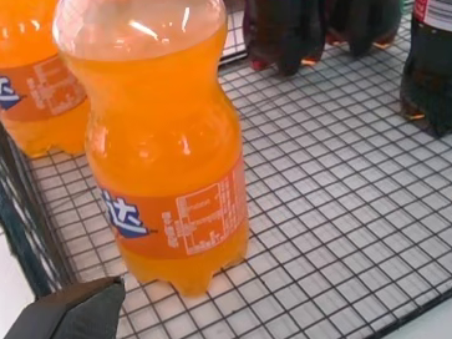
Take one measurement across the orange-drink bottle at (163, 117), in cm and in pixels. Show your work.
Physical size ≈ 5.6 cm
Edges: (87, 127), (234, 108)
Size in the image = sqrt((234 - 87)^2 + (127 - 108)^2) = 148 px
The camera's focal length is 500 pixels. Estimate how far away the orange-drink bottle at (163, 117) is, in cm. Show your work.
Depth = focal length * physical size / size in the image = 500 * 5.6 / 148 = 18.9 cm
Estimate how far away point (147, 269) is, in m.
0.222
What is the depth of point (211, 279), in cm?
23.2
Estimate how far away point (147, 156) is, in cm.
17.6
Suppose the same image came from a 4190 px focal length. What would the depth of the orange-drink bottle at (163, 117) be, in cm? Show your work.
Depth = focal length * physical size / size in the image = 4190 * 5.6 / 148 = 158.5 cm
